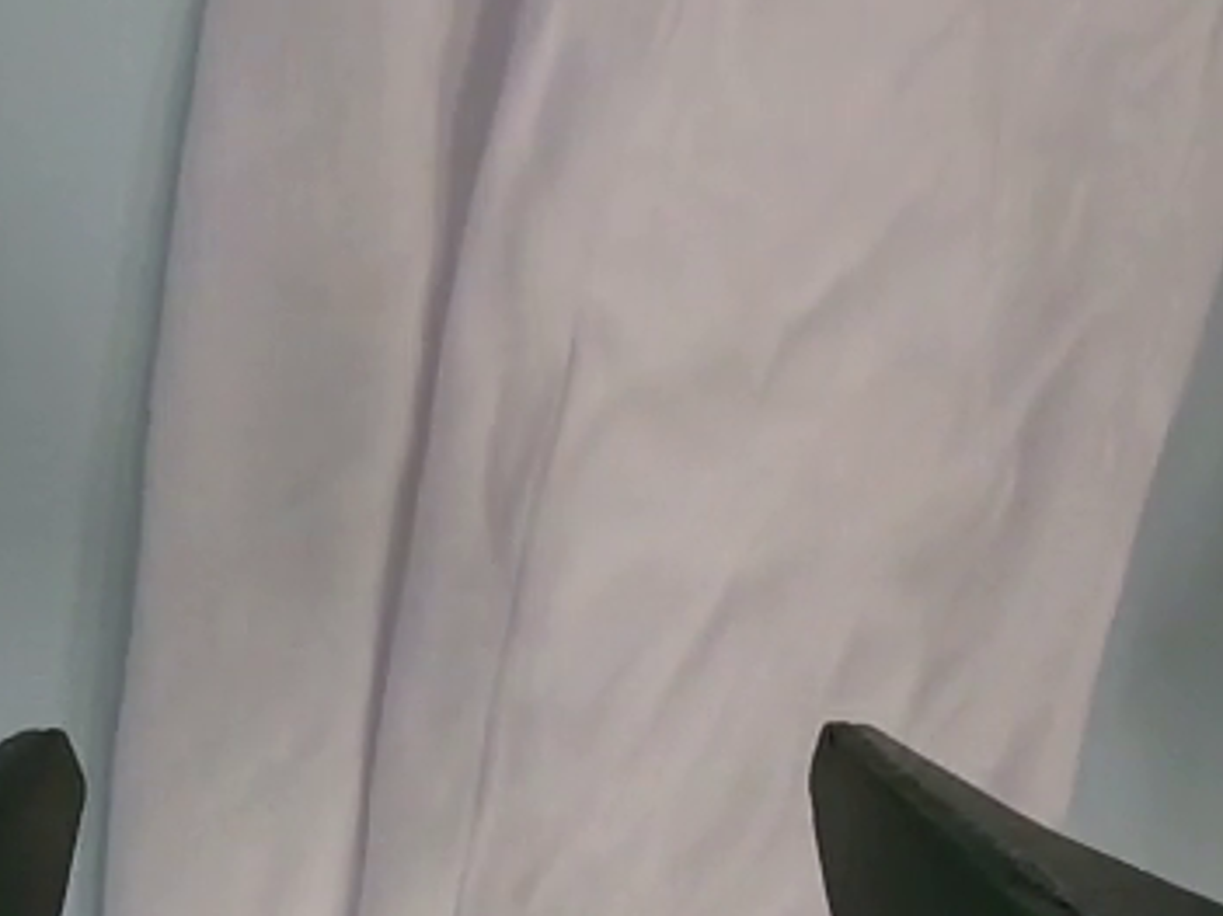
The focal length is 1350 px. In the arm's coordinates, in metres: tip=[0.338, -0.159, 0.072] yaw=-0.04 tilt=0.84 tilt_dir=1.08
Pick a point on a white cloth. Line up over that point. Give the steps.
White cloth: pixel (716, 154)
Going straight down, the gripper lands at: (285, 686)
Error right in the image ≈ 0.072 m
Error up in the image ≈ 0.078 m
Image right, in the arm's axes = (cos(yaw), sin(yaw)) = (cos(-0.04), sin(-0.04)) = (0.999, -0.040)
Image up, in the arm's axes = (-sin(yaw), cos(yaw)) = (0.040, 0.999)
Move = error right × image right + error up × image up = 0.072 × (0.999, -0.040) + 0.078 × (0.040, 0.999) = (0.075, 0.075) m
Target = tip + move = (0.338, -0.159) + (0.075, 0.075) = (0.413, -0.084) m
Distance to move = √(0.075² + 0.075²) = 0.106 m
Lined up already (within 0.02 m)? 0.106 ≥ 0.02, so no
